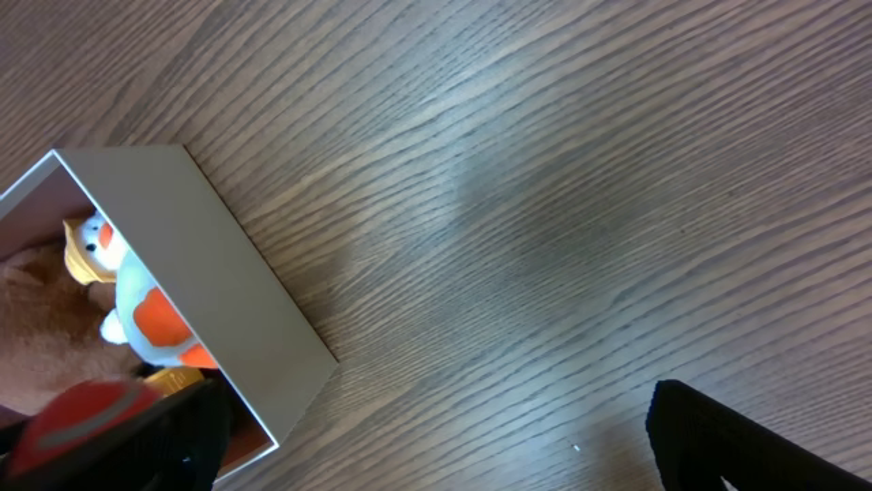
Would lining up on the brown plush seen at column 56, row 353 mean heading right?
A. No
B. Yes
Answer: A
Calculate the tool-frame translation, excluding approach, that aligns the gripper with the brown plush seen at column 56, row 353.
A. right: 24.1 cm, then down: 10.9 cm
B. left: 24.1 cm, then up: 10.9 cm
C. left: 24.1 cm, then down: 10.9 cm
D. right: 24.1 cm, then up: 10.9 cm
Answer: C
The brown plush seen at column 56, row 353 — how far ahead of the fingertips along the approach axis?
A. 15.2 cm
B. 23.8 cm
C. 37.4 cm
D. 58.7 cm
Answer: A
